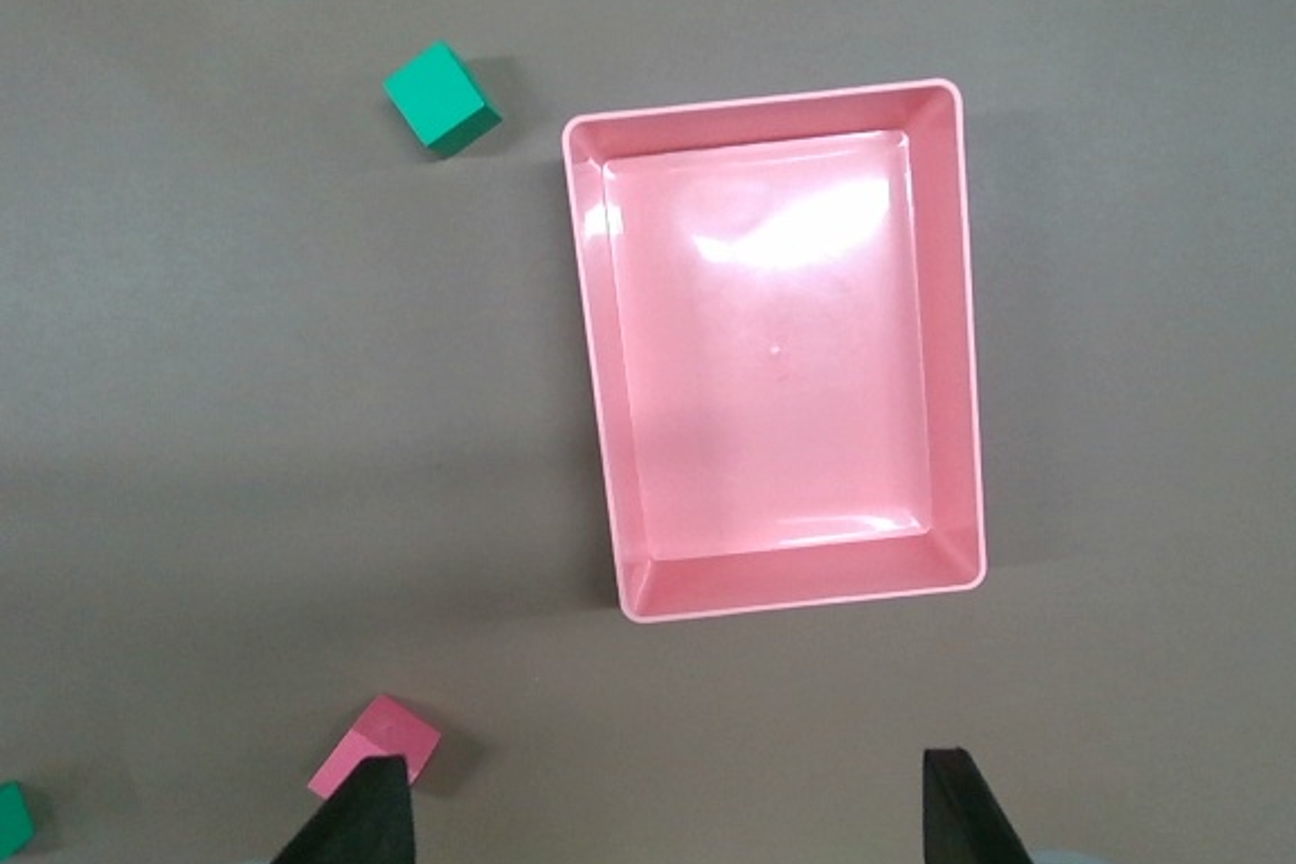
Confirm or deny: the green cube near [437, 100] is wider than 70 mm.
no
Find the distance between the green cube near [437, 100] and the camera. Give it in millimeters.
about 562 mm
From this vantage point, how far off is the pink tray near [775, 574]? Give it in millimeters.
about 625 mm
